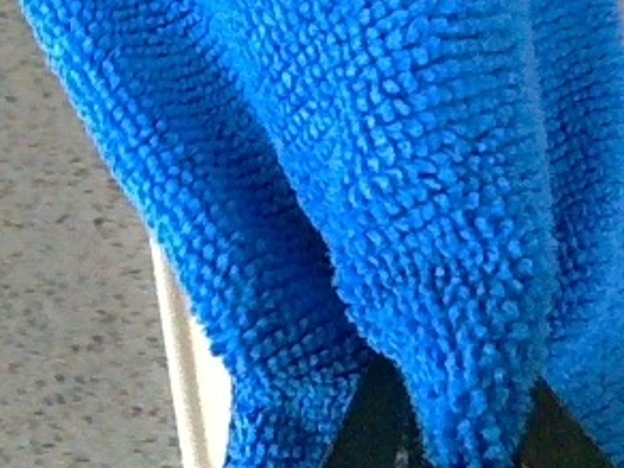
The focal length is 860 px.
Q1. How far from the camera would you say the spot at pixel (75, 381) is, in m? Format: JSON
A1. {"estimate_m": 0.254}

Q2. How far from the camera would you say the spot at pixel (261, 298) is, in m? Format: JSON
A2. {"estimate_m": 0.095}

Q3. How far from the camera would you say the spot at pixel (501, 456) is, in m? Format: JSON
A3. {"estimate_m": 0.074}

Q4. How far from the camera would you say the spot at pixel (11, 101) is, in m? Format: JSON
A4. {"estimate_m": 0.272}

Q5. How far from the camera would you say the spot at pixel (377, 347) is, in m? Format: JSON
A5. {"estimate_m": 0.082}

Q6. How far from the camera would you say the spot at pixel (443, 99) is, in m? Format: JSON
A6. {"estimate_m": 0.081}

